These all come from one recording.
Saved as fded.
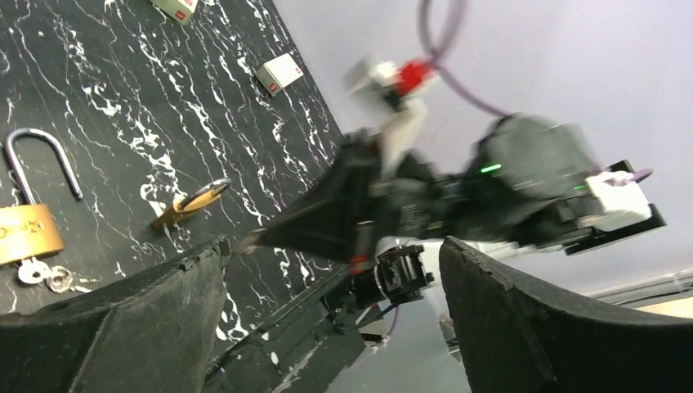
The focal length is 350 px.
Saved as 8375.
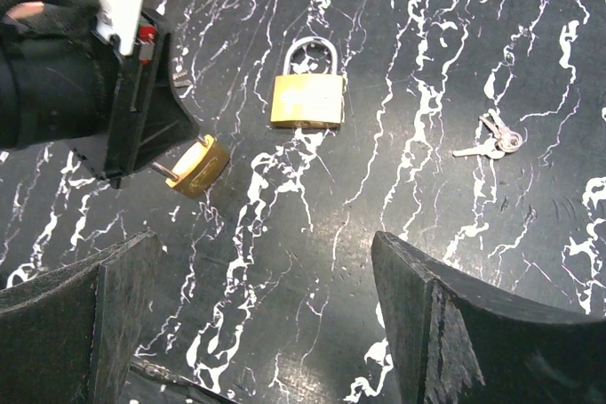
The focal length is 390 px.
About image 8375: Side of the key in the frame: right.
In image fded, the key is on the left.
